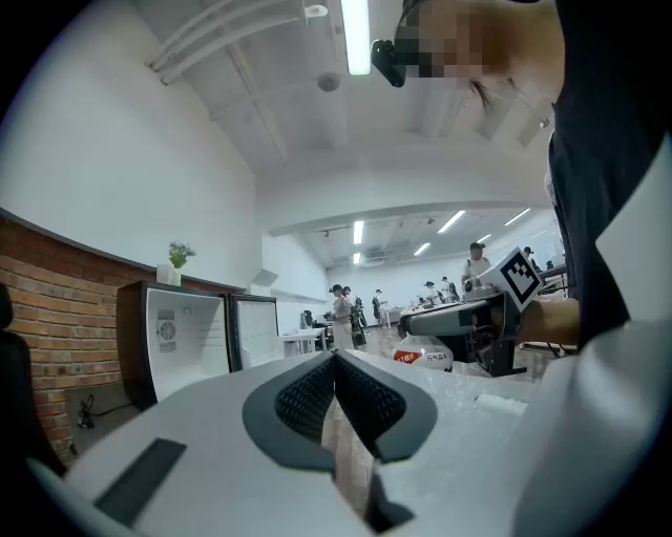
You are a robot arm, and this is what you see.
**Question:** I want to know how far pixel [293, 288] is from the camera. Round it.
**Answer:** 3.0 metres, roughly.

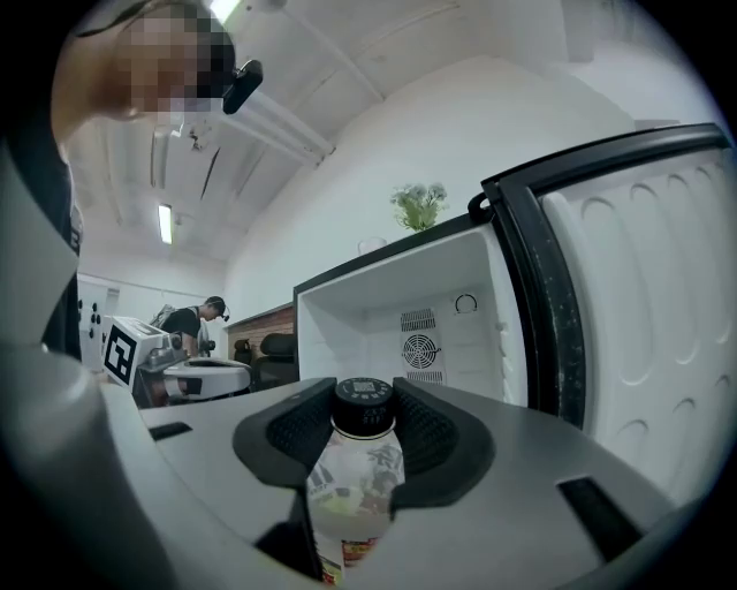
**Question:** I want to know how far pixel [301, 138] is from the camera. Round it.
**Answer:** 1.3 metres, roughly.

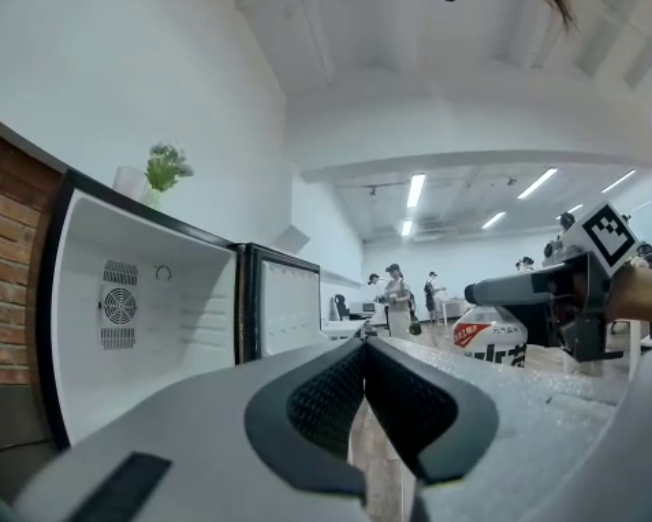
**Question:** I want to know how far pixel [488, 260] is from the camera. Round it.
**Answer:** 4.2 metres, roughly.

